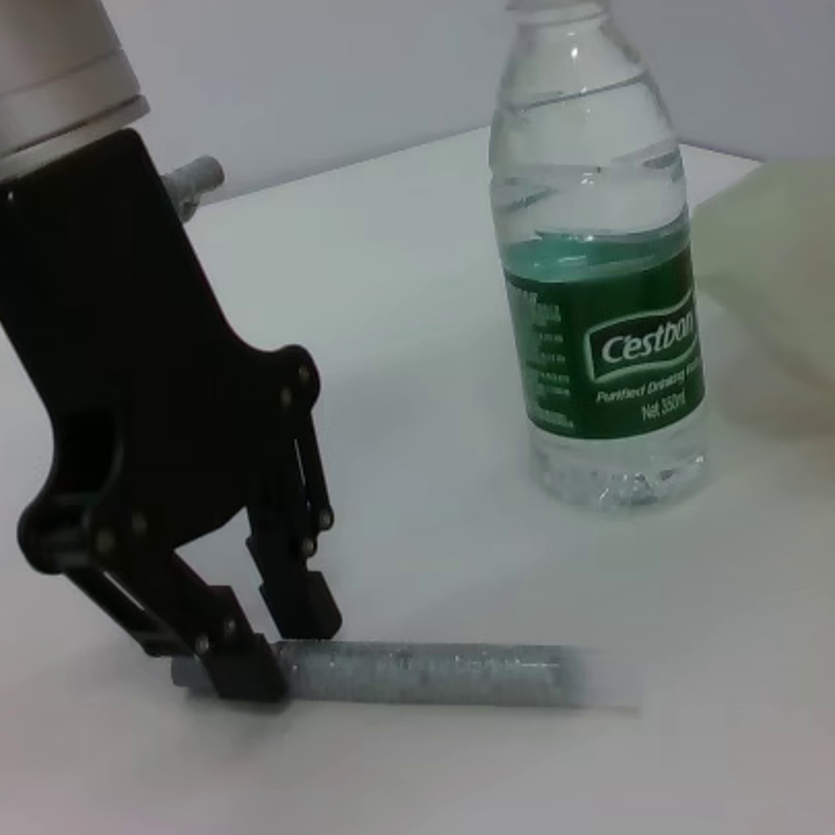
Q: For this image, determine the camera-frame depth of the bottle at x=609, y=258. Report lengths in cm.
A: Estimated at 37.1 cm.
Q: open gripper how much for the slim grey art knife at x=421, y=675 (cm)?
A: About 1.6 cm, judging by the image.
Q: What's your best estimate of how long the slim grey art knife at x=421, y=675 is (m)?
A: Estimated 0.099 m.
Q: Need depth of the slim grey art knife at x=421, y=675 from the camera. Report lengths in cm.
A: The slim grey art knife at x=421, y=675 sits about 34.8 cm away.
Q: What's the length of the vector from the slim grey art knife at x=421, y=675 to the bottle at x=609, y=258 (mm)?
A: Somewhere around 132 mm.
